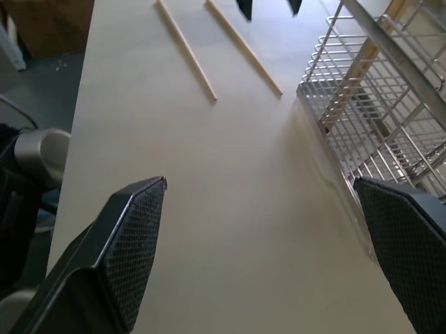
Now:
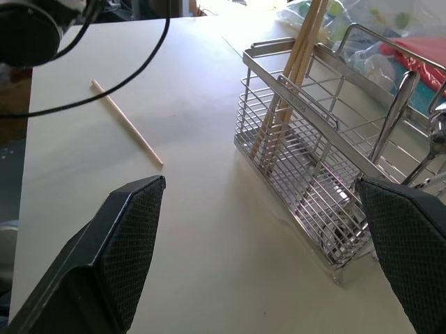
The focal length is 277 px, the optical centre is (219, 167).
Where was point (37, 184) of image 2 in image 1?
[93, 94]
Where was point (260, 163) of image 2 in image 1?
[321, 118]
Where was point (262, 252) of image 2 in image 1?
[303, 209]
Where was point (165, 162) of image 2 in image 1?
[219, 98]
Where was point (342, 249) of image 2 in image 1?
hidden
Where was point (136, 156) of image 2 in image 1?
[192, 85]
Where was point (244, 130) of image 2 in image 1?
[313, 80]
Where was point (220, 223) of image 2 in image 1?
[266, 170]
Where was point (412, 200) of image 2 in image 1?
on the gripper
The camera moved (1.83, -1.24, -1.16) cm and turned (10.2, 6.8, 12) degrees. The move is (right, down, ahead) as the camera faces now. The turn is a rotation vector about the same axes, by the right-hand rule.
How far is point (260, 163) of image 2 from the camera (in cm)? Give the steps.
Match in image 1: (321, 118)
Lens distortion: small
Corrected for the turn = (321, 118) rotated by (-10.2, -6.8, -12) degrees = (277, 153)
Disparity in x = 277 - 260 = 17 px
Pixels from centre = 277 - 219 = 58 px
Depth = (focal length * move right - pixels from centre * move ahead) / disparity = (277 * 1.83 - 58 * (-1.16)) / 17 = (506.91 - (-67.28)) / 17 = 574.19 / 17 = 33.8 cm
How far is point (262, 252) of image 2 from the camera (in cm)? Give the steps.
Match in image 1: (303, 209)
Lens distortion: small
Corrected for the turn = (303, 209) rotated by (-10.2, -6.8, -12) degrees = (283, 243)
Disparity in x = 283 - 262 = 21 px
Pixels from centre = 283 - 219 = 64 px
Depth = (focal length * move right - pixels from centre * move ahead) / disparity = (277 * 1.83 - 64 * (-1.16)) / 21 = (506.91 - (-74.24)) / 21 = 581.15 / 21 = 27.7 cm
